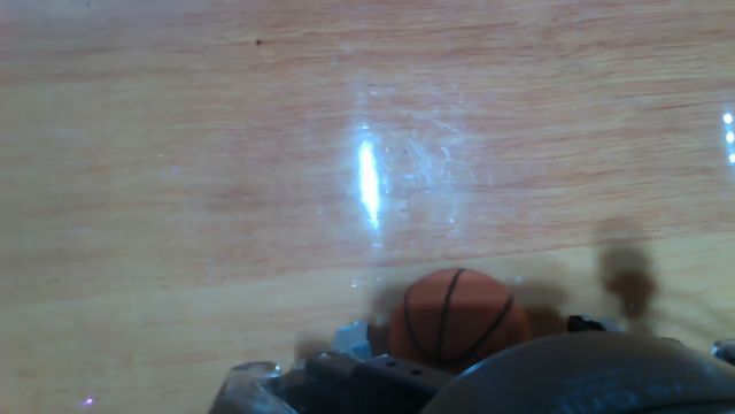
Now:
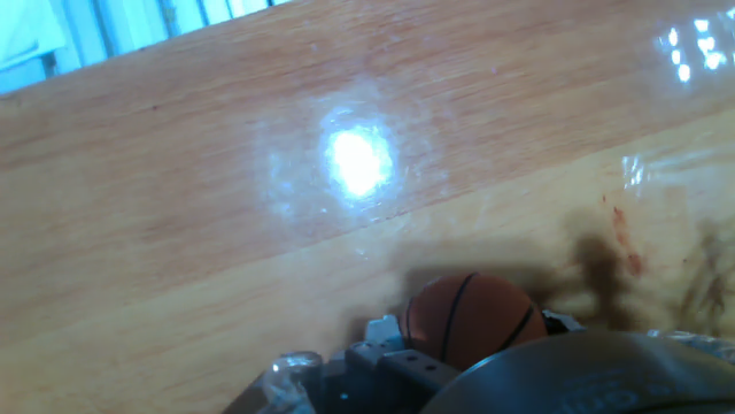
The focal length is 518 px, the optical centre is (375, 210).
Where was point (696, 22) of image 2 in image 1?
out of view
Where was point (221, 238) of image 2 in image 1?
[307, 228]
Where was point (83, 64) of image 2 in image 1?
out of view
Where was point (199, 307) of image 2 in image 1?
[259, 314]
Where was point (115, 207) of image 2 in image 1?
[180, 159]
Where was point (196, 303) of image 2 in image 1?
[257, 307]
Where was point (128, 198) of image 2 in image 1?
[199, 150]
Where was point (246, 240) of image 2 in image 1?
[340, 238]
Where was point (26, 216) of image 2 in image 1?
[64, 147]
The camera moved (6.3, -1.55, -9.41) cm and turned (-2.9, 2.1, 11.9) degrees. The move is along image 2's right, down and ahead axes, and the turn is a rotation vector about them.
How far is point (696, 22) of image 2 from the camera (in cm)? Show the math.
In image 1: out of view, so can't triangulate
Depth ≈ 35.8 cm
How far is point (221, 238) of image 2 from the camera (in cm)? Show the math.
In image 1: (307, 228)
Lens distortion: small
With the camera's turn undone = (307, 228) rotated by (2.9, -2.1, -11.9) degrees = (290, 218)
Parallax in x = 290 - 221 = 69 px
Pixels from centre = 290 - 375 = -85 px
Depth = (focal length × move right - pixels from centre × move ahead) / parallax = (518 × 6.3 - (-85) × (-9.41)) / 69 = (3263.4 - 799.85) / 69 = 2463.55 / 69 = 35.7 cm
